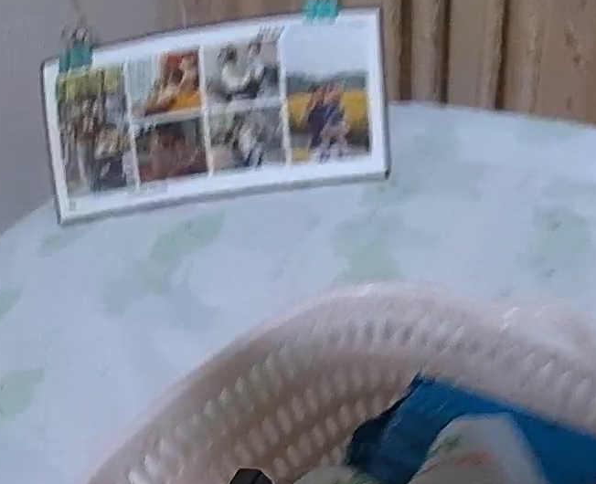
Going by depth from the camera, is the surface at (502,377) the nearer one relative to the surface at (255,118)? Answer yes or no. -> yes
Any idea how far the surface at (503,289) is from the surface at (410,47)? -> Straight line: 714mm.
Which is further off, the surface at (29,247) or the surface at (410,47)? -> The surface at (410,47) is more distant.
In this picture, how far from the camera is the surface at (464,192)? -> Looks like 422mm.
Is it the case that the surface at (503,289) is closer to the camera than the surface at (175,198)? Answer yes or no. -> yes
